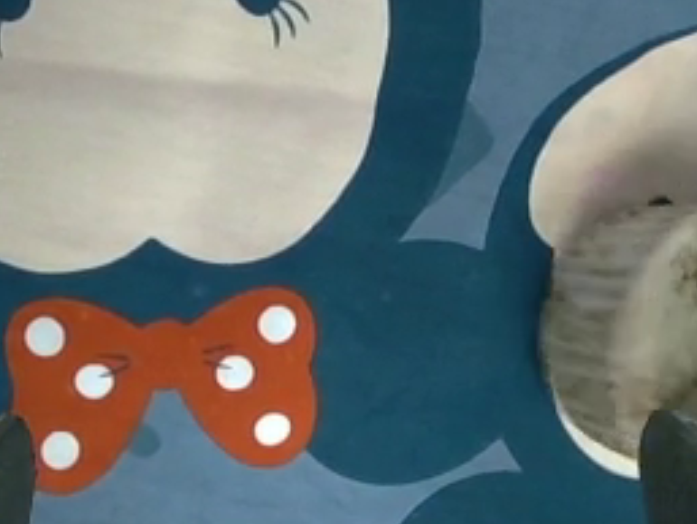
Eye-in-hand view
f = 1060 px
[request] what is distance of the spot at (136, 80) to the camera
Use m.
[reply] roughly 0.242 m
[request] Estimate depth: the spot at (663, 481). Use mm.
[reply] roughly 140 mm
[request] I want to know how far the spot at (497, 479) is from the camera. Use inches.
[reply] roughly 11.6 in
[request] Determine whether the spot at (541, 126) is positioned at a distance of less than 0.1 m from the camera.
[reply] no
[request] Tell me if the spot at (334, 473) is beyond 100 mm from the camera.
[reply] yes
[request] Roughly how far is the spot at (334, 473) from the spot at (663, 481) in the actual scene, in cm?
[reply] roughly 15.2 cm
